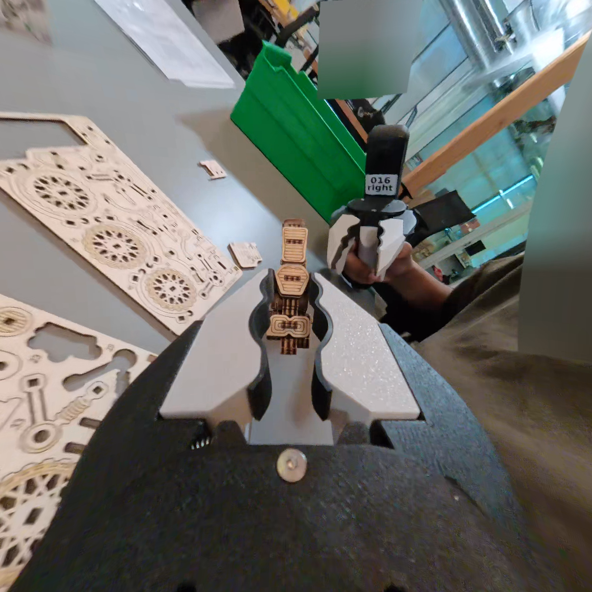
> How far is the grey table seen at (128, 96) from where the picture was taken? I need it in centimetres.
In this image, the depth of the grey table seen at (128, 96) is roughly 23.9 centimetres.
> distance camera the small assembled wooden model seen at (289, 307)
I need it in centimetres.
The camera sees the small assembled wooden model seen at (289, 307) at a depth of 13.8 centimetres.
> The green bin seen at (288, 128) — depth? I need it in centimetres.
The green bin seen at (288, 128) sits 37.4 centimetres from the camera.
> Say the depth of point (366, 401). I need it in centimetres.
The image puts point (366, 401) at a depth of 6.6 centimetres.
> how much deeper in the frame is point (473, 193) than point (142, 353)
I need it in centimetres.
From the camera, point (473, 193) is more distant than point (142, 353) by 476.5 centimetres.
> Checking: how far is point (69, 367) from my camera right now? I need it in centimetres.
In camera coordinates, point (69, 367) has a depth of 11.4 centimetres.
> closer one? point (204, 405) / point (550, 420)
Of point (204, 405) and point (550, 420), the one in front from the camera's view is point (204, 405).
